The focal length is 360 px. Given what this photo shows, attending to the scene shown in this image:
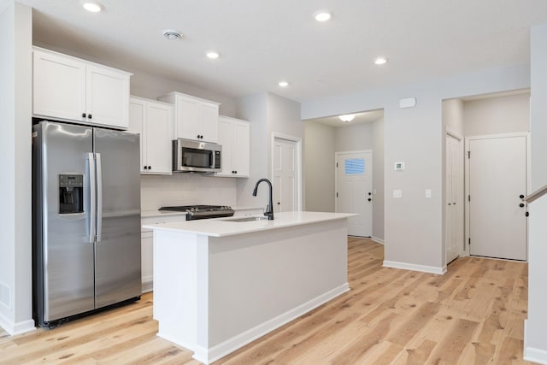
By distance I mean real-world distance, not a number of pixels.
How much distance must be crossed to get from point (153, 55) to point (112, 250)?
2123mm

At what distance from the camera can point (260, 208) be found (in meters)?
5.36

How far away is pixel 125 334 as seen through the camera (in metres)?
2.81

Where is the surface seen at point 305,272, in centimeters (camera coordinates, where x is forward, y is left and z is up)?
(332, -30, -83)

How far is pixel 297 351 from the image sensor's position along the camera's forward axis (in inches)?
99.5

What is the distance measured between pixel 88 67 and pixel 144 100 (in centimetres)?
83

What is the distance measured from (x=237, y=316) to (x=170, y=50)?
278cm

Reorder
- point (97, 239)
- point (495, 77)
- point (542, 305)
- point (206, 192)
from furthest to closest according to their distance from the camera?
point (206, 192) > point (495, 77) > point (97, 239) > point (542, 305)

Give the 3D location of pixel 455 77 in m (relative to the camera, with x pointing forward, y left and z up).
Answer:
(4.68, -2.39, 1.37)

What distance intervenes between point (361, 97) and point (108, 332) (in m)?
4.49

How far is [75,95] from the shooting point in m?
3.26

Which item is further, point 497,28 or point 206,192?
point 206,192

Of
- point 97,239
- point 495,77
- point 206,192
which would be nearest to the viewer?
point 97,239

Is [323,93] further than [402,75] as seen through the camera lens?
Yes

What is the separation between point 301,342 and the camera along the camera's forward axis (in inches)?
105

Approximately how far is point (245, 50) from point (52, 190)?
2280mm

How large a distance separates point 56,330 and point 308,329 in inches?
80.2

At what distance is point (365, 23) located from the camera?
3.18 m

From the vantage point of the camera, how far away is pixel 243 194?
570 centimetres

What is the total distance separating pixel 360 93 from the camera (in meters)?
5.48

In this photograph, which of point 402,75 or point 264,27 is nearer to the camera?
point 264,27

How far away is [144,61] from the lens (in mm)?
4145

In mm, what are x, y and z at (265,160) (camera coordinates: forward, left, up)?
(5449, 124, 338)
